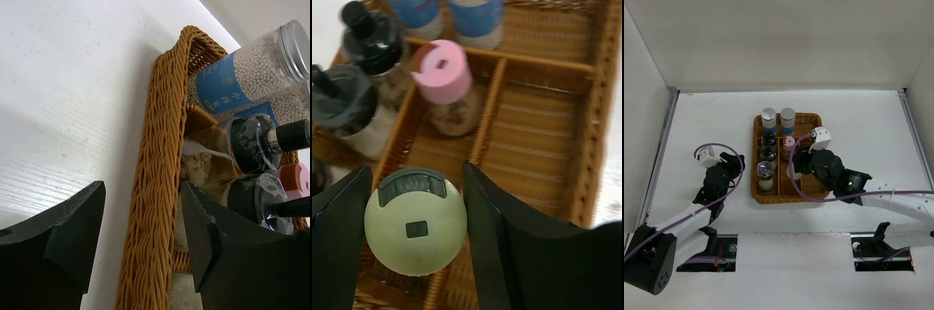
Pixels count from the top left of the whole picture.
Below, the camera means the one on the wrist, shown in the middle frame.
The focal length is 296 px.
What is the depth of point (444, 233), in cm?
12.3
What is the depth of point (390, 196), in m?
0.131
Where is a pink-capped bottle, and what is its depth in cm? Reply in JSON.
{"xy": [445, 74], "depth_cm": 24.5}
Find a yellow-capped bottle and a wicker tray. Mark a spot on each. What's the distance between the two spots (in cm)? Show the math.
Yellow-capped bottle: at (416, 222), depth ≈ 12.4 cm
Wicker tray: at (606, 63), depth ≈ 27.4 cm
Offset across the image ≈ 20.2 cm
Depth offset = 27.4 - 12.4 = 15.0 cm
Total distance = √(offset across the image² + depth offset²) = √(20.2² + 15.0²) = 25.2 cm
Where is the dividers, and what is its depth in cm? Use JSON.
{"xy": [488, 111], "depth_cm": 29.0}
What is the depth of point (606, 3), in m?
0.306
